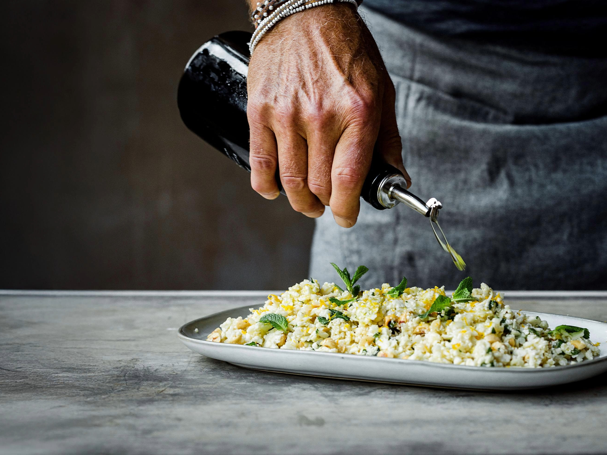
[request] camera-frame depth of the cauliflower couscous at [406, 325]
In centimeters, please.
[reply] 70.5 cm.
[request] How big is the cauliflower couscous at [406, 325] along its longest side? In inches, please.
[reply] 11.6 in.
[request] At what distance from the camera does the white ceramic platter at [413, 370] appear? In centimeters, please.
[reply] 66.4 cm.
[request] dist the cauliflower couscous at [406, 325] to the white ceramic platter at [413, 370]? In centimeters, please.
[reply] 4.9 cm.
